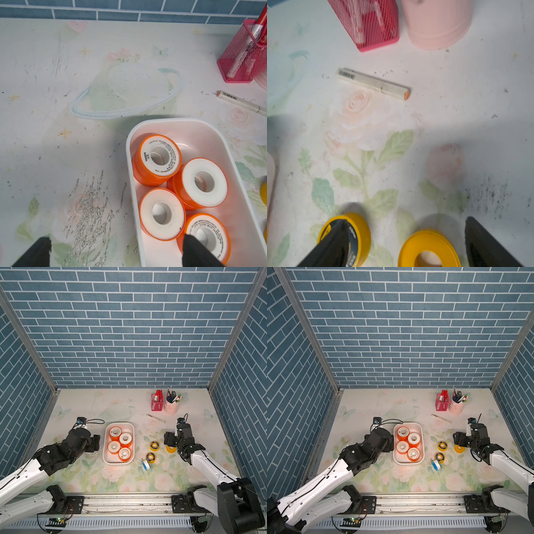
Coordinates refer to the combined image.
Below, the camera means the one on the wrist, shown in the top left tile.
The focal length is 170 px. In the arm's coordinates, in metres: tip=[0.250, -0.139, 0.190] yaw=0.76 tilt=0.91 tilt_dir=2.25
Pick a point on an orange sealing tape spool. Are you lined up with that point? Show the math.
Orange sealing tape spool: at (156, 159)
Spot straight below the gripper: (102, 229)
Error right in the image: about 0.087 m
Error up in the image: about 0.100 m
Image right, in the arm's axes = (cos(yaw), sin(yaw)) = (cos(0.76), sin(0.76)) = (0.725, 0.689)
Image up, in the arm's axes = (-sin(yaw), cos(yaw)) = (-0.689, 0.725)
Move = error right * image right + error up * image up = 0.087 * (0.725, 0.689) + 0.100 * (-0.689, 0.725) = (-0.006, 0.132) m
New position = tip + move = (0.250, -0.139) + (-0.006, 0.132) = (0.244, -0.007) m
Length of the move = sqrt((-0.006)^2 + 0.132^2) = 0.132 m
Lined up (within 0.02 m)? 0.132 >= 0.02, so no
